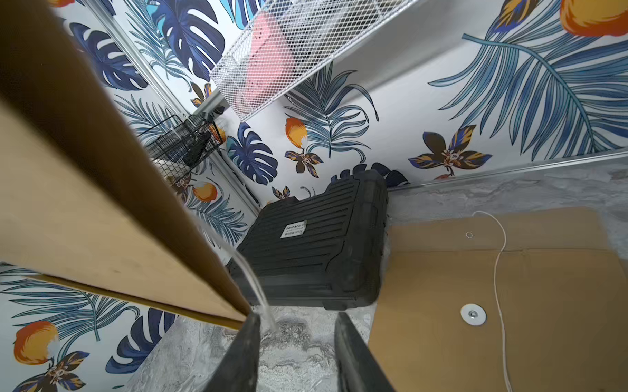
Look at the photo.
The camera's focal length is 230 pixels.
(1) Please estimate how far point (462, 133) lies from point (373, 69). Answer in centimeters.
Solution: about 20.2 cm
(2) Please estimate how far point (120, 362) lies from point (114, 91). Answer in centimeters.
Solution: about 70.4 cm
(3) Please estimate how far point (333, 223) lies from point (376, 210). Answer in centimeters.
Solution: about 8.2 cm
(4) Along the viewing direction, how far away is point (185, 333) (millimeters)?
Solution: about 570 mm
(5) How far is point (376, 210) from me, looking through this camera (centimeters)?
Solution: about 44.3 cm
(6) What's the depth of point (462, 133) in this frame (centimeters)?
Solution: about 45.5 cm
